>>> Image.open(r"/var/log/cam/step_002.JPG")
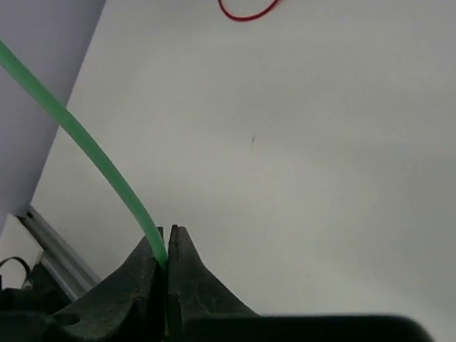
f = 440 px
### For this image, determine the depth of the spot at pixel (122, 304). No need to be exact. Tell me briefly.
About 8 cm from the camera.

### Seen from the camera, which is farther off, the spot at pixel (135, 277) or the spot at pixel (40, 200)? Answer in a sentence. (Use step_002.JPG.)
The spot at pixel (40, 200) sits farther back.

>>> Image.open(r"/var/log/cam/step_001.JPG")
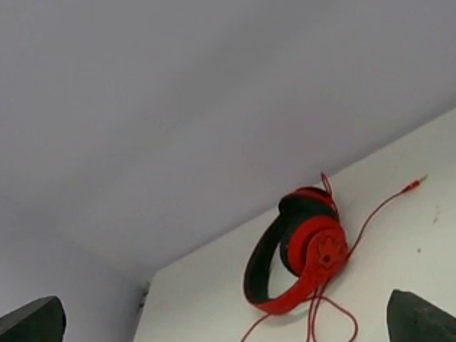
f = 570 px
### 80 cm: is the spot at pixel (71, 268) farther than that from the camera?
yes

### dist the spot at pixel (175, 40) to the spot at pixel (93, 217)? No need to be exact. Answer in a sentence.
It's about 43 cm.

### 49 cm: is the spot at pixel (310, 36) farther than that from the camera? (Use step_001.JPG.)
yes

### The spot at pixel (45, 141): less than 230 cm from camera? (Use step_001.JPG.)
yes

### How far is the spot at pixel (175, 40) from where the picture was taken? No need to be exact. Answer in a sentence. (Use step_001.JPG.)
The spot at pixel (175, 40) sits about 81 cm away.

